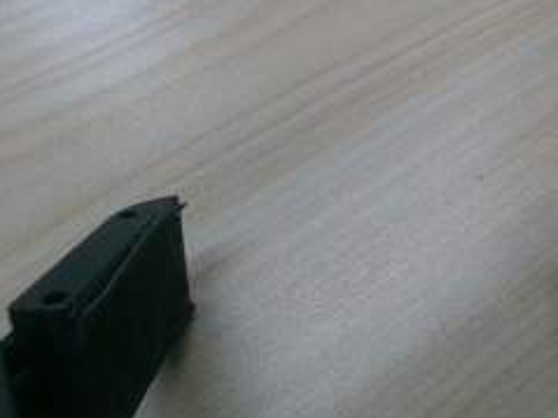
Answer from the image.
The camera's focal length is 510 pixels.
Operator: I'd like the distance from the camera to point (3, 237).
Robot: approx. 12.0 cm
Operator: Depth to point (115, 407), please.
Robot: approx. 7.1 cm
Operator: Can you tell how far point (290, 346) is from the camera?
Robot: approx. 10.2 cm
Operator: Compare the depth of point (269, 164) and point (176, 232); which is closer to the camera?
Robot: point (176, 232)
Operator: What's the camera depth reading for point (344, 180)?
Robot: approx. 11.7 cm
Operator: What's the depth of point (222, 391) in this frame?
Robot: approx. 10.0 cm
